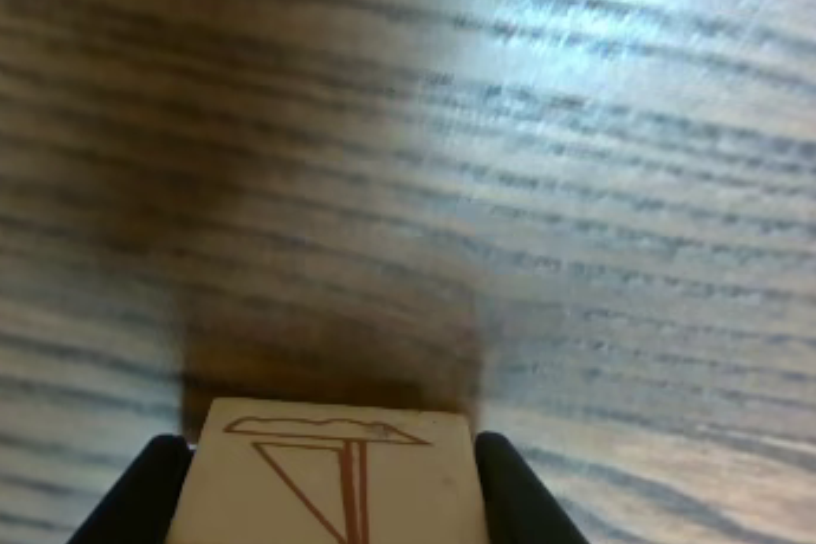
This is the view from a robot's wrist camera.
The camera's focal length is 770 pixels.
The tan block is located 1 inch from the end effector's fingertips.
